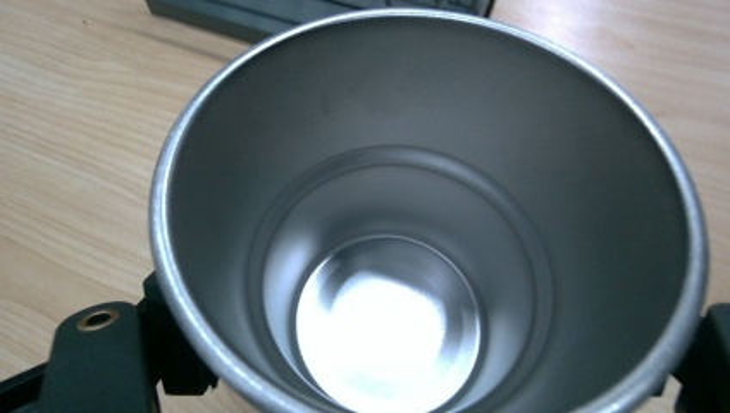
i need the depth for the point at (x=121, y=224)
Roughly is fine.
~7 in
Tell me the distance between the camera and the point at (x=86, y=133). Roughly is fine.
~8 in
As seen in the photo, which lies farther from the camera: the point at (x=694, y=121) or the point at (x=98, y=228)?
the point at (x=694, y=121)
